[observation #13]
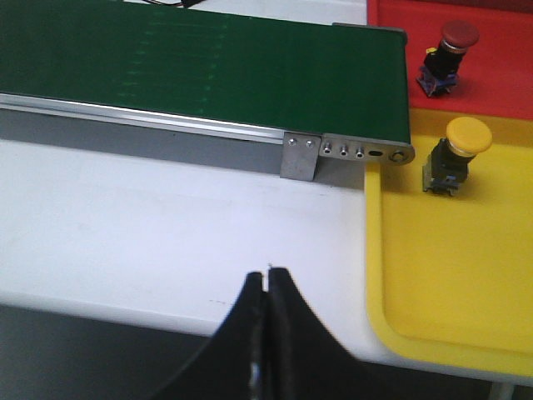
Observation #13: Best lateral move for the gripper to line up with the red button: right.
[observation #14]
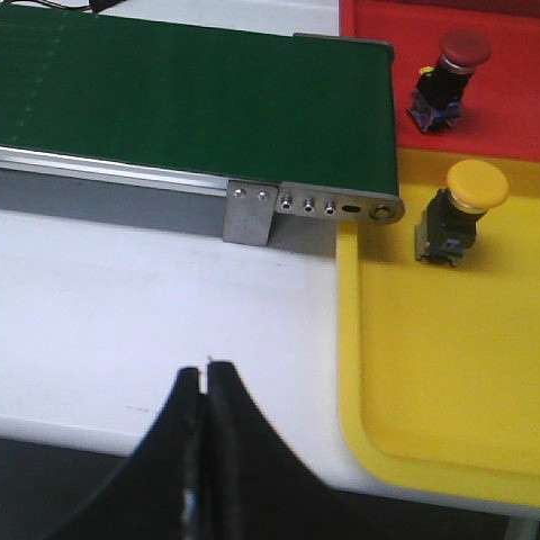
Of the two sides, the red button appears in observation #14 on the right.
